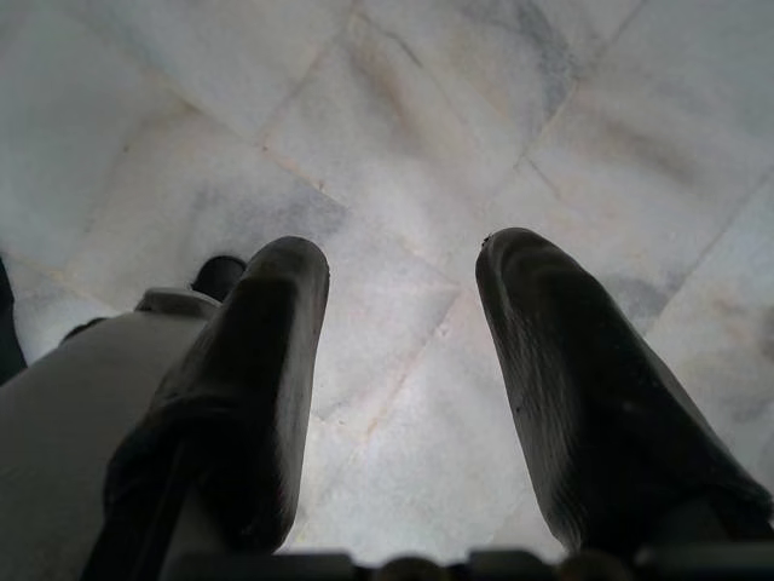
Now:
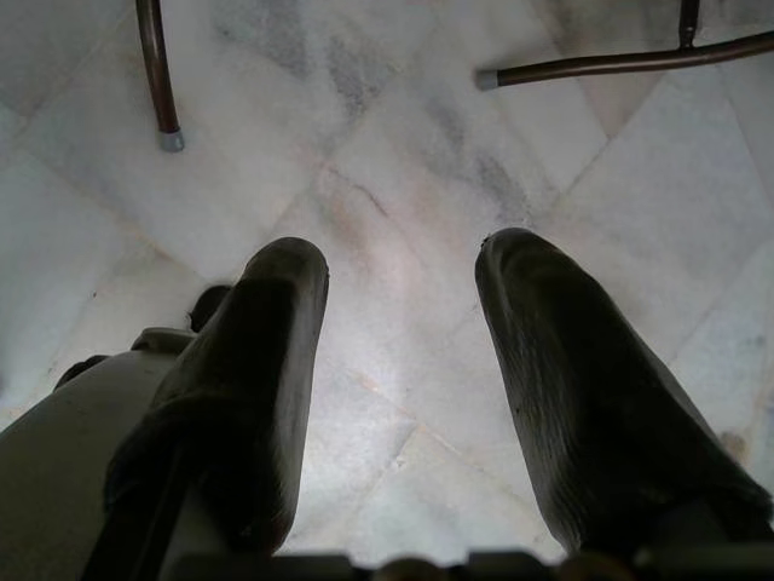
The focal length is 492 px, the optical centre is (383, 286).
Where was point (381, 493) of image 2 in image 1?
[426, 362]
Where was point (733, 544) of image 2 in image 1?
on the gripper
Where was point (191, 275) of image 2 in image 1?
[219, 128]
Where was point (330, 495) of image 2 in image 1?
[374, 363]
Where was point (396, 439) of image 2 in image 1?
[439, 306]
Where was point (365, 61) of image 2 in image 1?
out of view
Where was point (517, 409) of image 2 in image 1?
on the gripper
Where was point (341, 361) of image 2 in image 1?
[380, 221]
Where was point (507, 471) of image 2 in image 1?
hidden
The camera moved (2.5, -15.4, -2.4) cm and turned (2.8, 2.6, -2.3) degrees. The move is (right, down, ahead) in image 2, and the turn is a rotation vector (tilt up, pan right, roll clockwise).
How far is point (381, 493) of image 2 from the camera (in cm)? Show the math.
Match in image 1: (426, 362)
Lens distortion: small
Corrected for the turn = (426, 362) rotated by (-2.8, -2.6, 2.3) degrees = (400, 388)
Shift in y = 388 − 493 = -105 px
Pixels from centre = 388 − 286 = 102 px
Depth = (focal length × move down − pixels from centre × move ahead) ÷ shift = (492 × (-15.4) − 102 × (-2.4)) ÷ (-105) = (-7576.8 − (-244.8)) ÷ (-105) = -7332 ÷ (-105) = 69.8 cm
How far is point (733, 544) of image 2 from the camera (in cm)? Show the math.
Match in image 1: it moves with the camera, so can't triangulate
Estimated depth ≈ 6.1 cm
